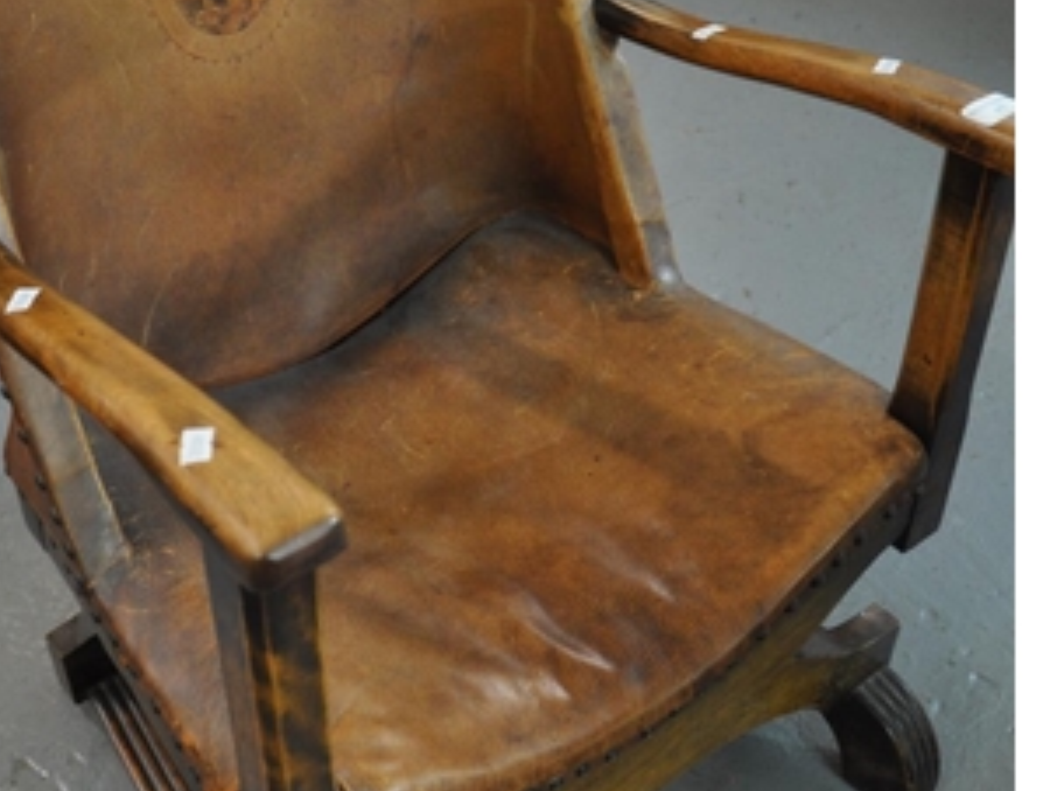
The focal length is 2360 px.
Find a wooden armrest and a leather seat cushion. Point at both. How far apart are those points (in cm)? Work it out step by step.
Wooden armrest: at (148, 414), depth: about 126.3 cm
Leather seat cushion: at (523, 526), depth: about 155.7 cm
Gap in the image plane: about 22.4 cm
Depth gap = 155.7 - 126.3 = 29.4 cm
Straight-line distance = sqrt(gap in the image plane^2 + depth gap^2) = sqrt(22.4^2 + 29.4^2) = 37.0 cm
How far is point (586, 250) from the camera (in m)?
1.781
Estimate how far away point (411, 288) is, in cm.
178.3
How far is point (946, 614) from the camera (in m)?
2.034
